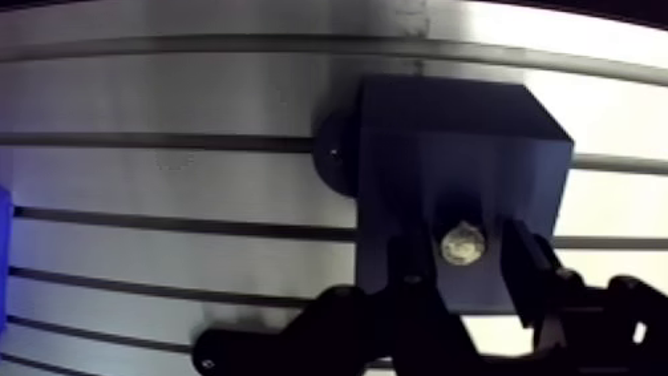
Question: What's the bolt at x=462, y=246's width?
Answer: 1.6 cm

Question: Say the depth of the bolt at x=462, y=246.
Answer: 17.4 cm

